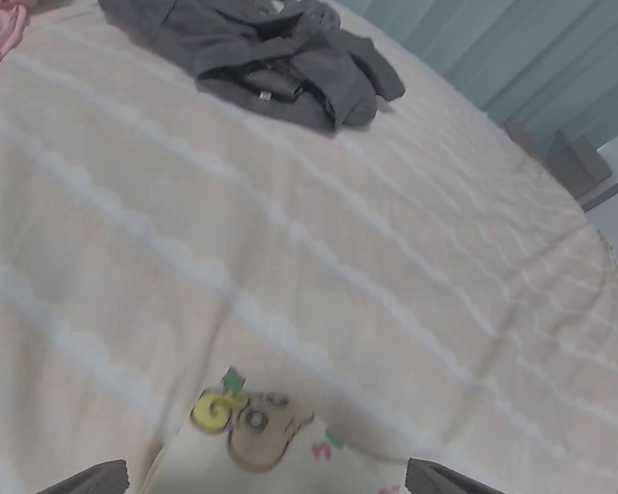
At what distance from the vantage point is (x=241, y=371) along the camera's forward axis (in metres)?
0.15

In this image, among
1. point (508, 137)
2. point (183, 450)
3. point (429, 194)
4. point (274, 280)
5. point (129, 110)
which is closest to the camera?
point (183, 450)

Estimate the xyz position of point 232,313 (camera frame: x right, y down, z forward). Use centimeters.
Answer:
(-4.4, 3.8, 16.5)

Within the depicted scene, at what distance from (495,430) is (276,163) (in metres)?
0.32

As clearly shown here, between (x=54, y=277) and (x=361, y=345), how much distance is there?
7.78 inches

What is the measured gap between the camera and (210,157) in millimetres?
226

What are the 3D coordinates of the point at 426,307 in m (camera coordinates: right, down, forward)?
(0.104, 0.050, 0.252)

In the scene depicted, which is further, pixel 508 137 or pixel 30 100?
pixel 508 137

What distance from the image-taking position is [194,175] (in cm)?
20.9

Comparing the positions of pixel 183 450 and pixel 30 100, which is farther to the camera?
pixel 30 100

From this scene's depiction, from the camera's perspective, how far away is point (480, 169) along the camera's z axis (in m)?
0.56

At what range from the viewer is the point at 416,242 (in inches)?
11.68

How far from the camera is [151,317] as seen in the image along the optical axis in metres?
0.14

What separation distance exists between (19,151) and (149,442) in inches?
8.58

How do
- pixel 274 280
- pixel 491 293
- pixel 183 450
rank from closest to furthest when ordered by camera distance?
pixel 183 450
pixel 274 280
pixel 491 293

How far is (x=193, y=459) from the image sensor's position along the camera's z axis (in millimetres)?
83

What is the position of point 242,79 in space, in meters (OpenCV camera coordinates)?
(-0.062, -0.175, 0.291)

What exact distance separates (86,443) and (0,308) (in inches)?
3.40

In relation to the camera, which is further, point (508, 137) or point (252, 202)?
point (508, 137)

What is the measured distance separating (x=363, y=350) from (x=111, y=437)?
16.4cm

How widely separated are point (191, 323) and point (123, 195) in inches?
3.88

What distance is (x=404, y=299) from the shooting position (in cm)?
24.4

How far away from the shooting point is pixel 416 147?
0.44 meters
